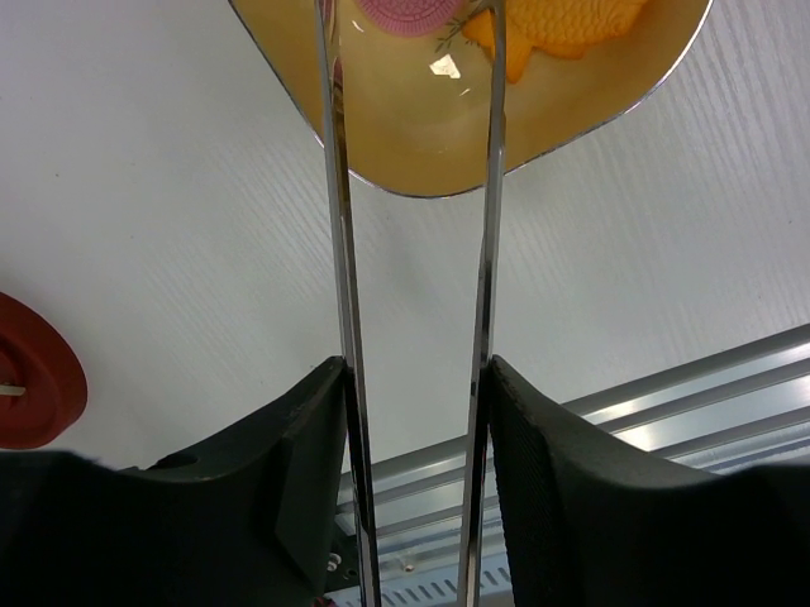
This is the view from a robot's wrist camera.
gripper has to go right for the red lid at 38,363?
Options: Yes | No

No

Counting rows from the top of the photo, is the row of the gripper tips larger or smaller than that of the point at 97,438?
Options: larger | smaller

smaller

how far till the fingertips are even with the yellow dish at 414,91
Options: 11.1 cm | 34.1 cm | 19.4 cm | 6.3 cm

11.1 cm

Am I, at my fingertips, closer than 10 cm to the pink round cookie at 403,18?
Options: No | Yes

No

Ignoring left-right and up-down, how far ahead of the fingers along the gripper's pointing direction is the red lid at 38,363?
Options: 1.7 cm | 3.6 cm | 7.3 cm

7.3 cm

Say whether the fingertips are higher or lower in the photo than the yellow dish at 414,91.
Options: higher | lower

lower

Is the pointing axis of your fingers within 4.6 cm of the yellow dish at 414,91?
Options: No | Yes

Yes

